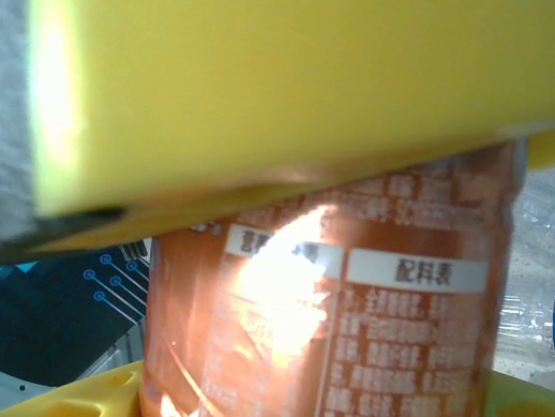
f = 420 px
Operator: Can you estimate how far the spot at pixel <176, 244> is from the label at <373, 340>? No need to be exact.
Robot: 3cm
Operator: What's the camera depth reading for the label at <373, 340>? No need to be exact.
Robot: 5cm
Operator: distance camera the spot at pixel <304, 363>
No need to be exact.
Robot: 5cm
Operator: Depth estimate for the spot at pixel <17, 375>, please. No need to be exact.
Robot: 69cm
